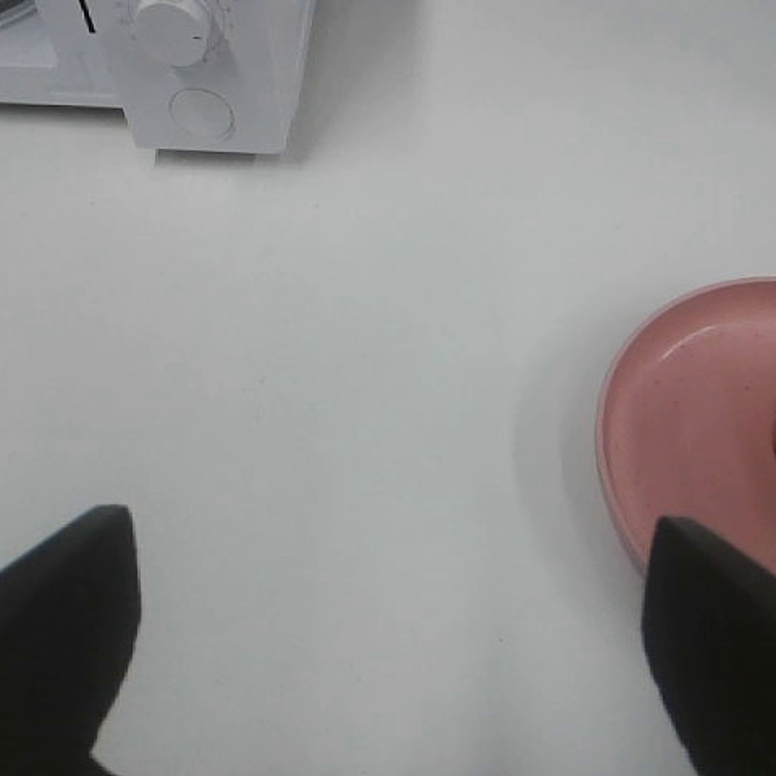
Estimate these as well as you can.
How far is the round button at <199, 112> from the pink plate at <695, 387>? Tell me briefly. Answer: My estimate is 31.1 cm.
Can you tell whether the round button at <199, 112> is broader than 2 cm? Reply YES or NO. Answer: YES
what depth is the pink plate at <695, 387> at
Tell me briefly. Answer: The pink plate at <695, 387> sits about 40.4 cm away.
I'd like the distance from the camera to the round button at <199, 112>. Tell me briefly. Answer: Roughly 46.7 cm from the viewpoint.
